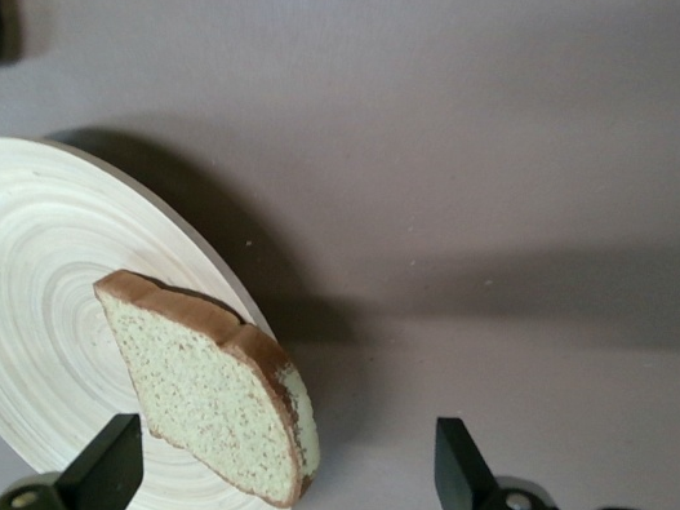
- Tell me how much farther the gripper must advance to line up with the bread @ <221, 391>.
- 0.071 metres
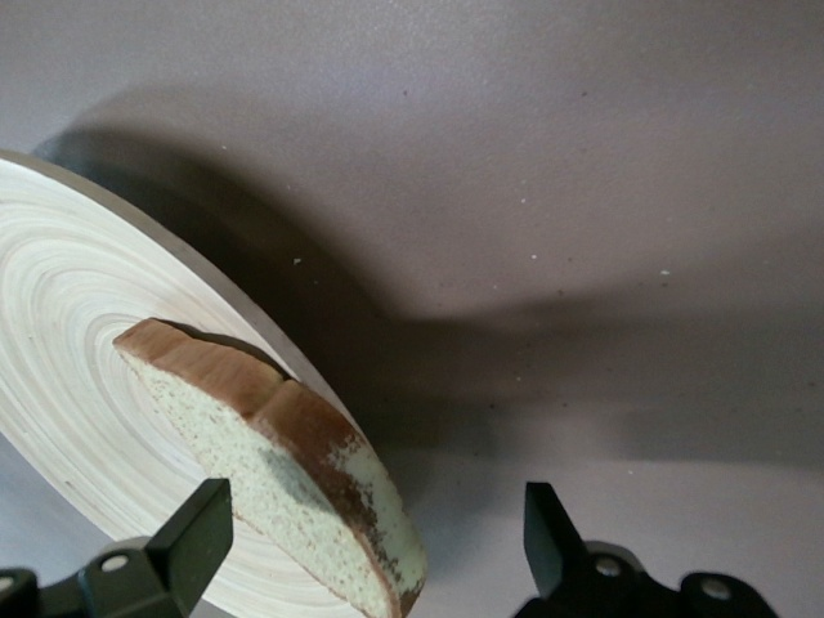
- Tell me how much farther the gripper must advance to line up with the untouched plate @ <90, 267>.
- 0.052 metres
